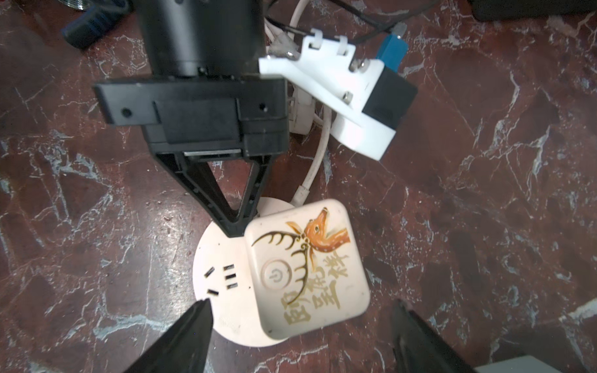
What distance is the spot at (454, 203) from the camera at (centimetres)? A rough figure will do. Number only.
21

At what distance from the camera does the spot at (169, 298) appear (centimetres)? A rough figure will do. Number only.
19

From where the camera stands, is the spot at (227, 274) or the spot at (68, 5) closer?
spot at (227, 274)

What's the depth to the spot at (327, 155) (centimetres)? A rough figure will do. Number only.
21

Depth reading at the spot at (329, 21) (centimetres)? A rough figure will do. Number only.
24

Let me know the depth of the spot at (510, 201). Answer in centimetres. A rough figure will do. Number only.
21

